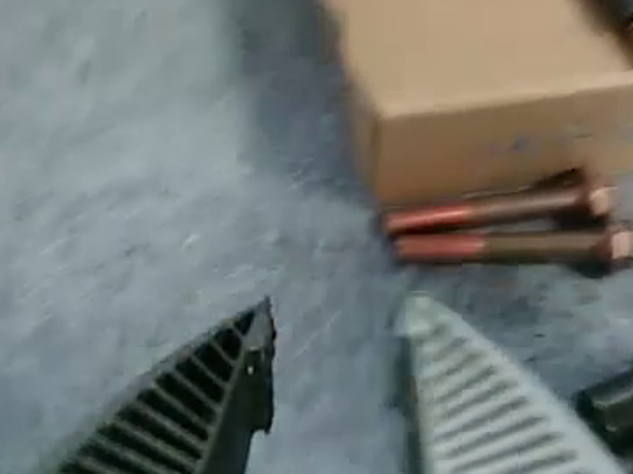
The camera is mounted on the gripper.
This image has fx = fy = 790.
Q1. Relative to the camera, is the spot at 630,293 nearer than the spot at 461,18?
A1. Yes

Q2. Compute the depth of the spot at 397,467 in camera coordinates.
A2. 0.227 meters

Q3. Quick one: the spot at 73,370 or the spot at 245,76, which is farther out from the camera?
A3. The spot at 245,76

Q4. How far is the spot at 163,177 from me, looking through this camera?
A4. 0.281 meters

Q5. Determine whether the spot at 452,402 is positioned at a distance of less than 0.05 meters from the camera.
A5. No

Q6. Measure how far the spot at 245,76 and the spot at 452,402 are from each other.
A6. 0.224 meters

